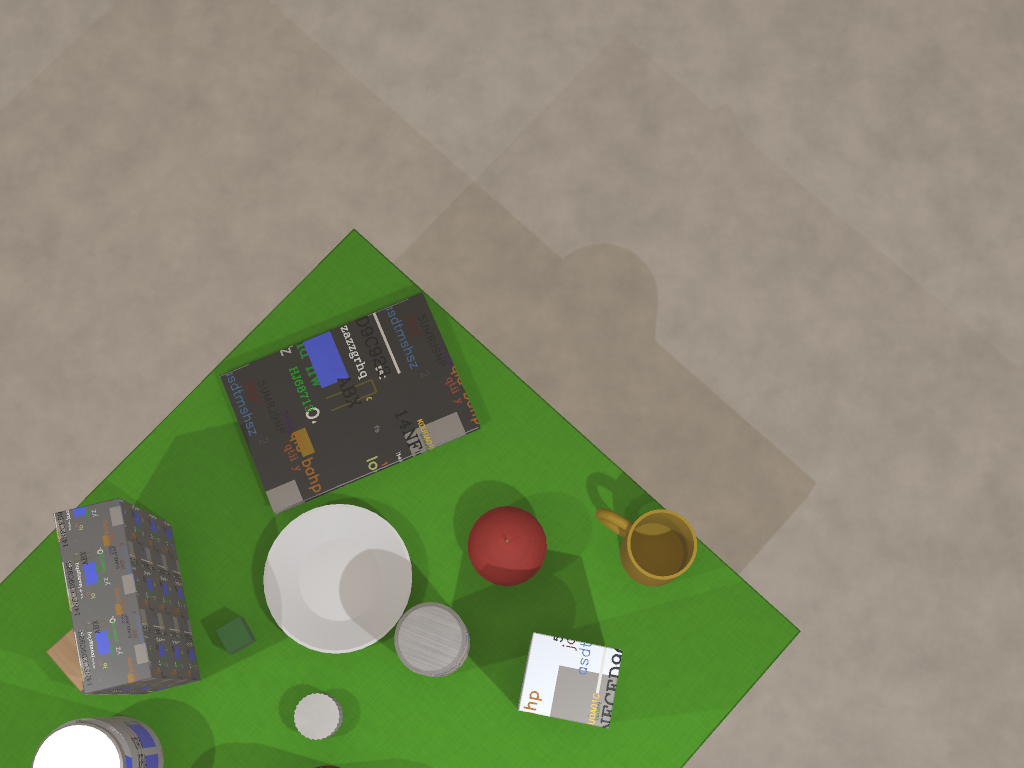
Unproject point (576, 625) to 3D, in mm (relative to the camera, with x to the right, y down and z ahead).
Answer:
(64, 241, 1413)

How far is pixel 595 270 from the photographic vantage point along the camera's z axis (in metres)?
2.132

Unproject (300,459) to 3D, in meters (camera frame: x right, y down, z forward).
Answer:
(-0.214, 0.076, 1.433)

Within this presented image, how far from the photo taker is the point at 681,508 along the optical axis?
2055 millimetres

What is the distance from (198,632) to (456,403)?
0.344m

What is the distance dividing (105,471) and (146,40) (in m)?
0.681

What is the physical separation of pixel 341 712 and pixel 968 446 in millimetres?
1107

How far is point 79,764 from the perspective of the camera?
49.05 inches

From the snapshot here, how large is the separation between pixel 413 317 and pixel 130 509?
35.7 cm

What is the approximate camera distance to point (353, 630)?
4.597 feet

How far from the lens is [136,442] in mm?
2076

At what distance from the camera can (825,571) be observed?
6.678 feet

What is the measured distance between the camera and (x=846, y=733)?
1987 mm

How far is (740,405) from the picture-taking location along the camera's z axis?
2.088 m

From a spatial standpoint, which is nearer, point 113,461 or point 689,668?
point 689,668

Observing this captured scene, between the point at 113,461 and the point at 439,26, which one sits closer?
the point at 113,461

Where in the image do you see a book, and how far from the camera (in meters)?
[349, 403], 1.446 meters

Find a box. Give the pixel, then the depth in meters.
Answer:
(125, 599), 1.224 meters
